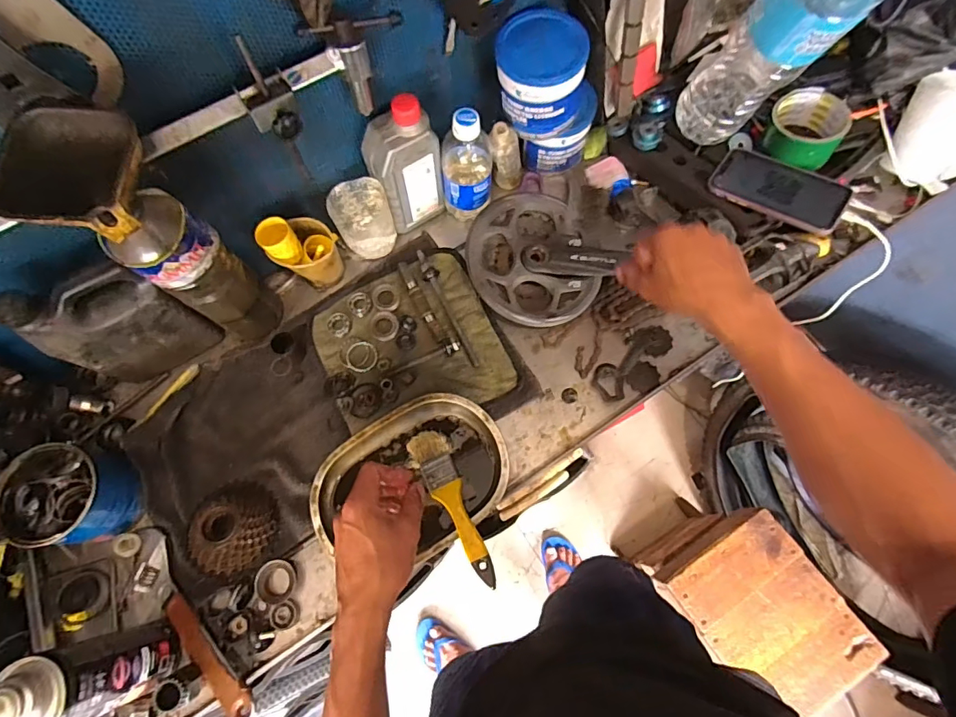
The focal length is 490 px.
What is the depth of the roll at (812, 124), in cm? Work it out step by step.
Opposite edges: (825, 90), (784, 163)
Physical size across the view ≈ 10.7 cm
Apparent size = √((825 - 784)² + (163 - 90)²) = 84 px
Distance = focal length × physical size / apparent size = 490 × 10.7 / 84 = 62.4 cm
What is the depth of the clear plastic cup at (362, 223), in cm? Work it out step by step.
Opposite edges: (349, 180), (374, 259)
Physical size across the view ≈ 10.7 cm
Apparent size = √((374 - 349)² + (259 - 180)²) = 83 px
Distance = focal length × physical size / apparent size = 490 × 10.7 / 83 = 63.2 cm
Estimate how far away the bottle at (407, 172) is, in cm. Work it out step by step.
Opposite edges: (390, 101), (443, 210)
Physical size across the view ≈ 15.1 cm
Apparent size = √((443 - 390)² + (210 - 101)²) = 121 px
Distance = focal length × physical size / apparent size = 490 × 15.1 / 121 = 61.1 cm
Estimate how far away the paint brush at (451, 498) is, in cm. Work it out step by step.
Opposite edges: (418, 433), (495, 588)
Physical size across the view ≈ 18.6 cm
Apparent size = √((495 - 418)² + (588 - 433)²) = 173 px
Distance = focal length × physical size / apparent size = 490 × 18.6 / 173 = 52.7 cm
